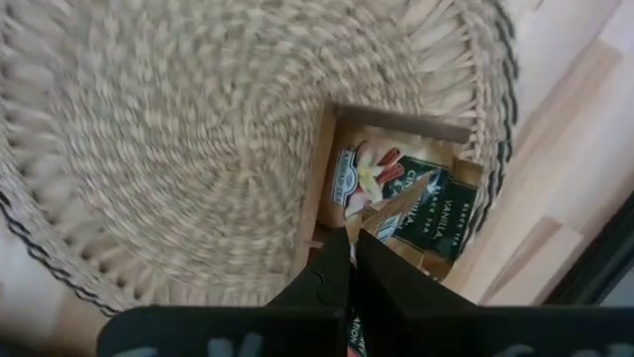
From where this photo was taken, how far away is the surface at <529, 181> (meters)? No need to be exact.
Roughly 0.23 meters.
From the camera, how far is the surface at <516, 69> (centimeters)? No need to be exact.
Somewhere near 21 centimeters.
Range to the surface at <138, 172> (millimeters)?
That's 224 millimeters.
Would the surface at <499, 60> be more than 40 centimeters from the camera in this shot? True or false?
false
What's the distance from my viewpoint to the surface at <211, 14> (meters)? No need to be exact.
Around 0.20 meters.
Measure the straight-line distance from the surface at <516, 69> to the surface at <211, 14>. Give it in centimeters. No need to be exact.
Around 20 centimeters, point to point.
